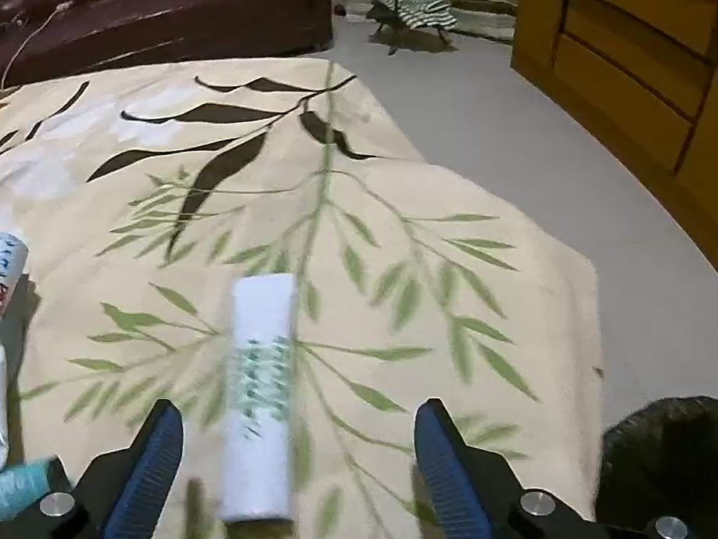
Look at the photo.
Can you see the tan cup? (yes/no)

No.

